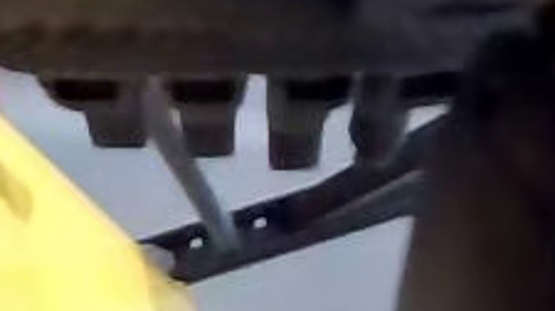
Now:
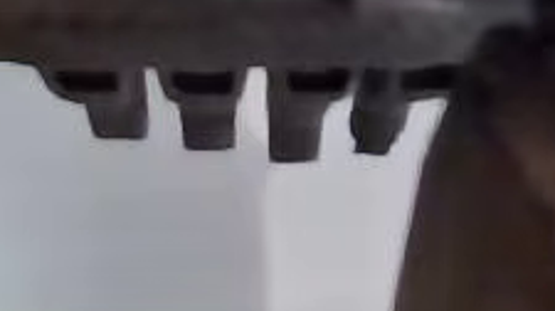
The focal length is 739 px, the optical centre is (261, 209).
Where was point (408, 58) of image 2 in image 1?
on the gripper
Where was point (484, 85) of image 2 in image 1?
on the gripper
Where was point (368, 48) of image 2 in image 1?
on the gripper
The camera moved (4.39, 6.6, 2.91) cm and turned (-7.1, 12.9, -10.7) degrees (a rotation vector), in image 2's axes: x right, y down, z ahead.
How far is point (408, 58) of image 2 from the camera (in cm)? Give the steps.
In image 1: it moves with the camera, so can't triangulate
Estimated depth: about 6.9 cm
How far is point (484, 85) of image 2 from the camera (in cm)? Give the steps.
In image 1: it moves with the camera, so can't triangulate
Estimated depth: about 5.9 cm
